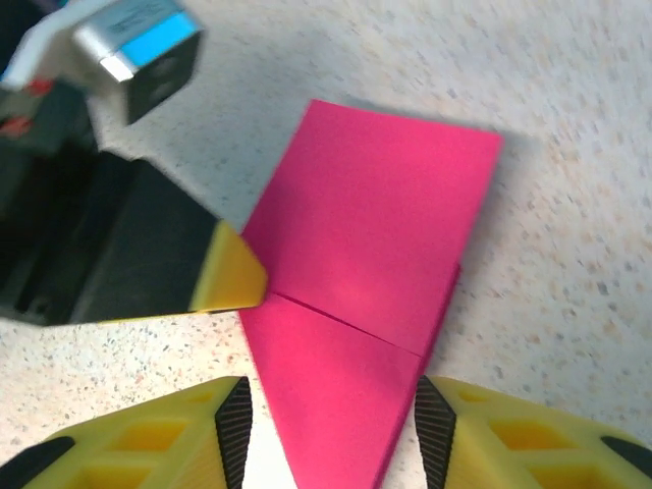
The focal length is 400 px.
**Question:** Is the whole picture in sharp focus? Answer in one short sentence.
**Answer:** No, the dark object at the upper left is blurry.

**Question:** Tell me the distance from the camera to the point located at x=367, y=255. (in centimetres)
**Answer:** 17.4 centimeters

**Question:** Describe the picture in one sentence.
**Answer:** Yellow and black gripper fingers are positioned around a folded or two-part pink item on a pale speckled surface, with a blurry black and yellow object at the upper left.

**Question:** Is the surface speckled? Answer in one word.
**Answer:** Yes

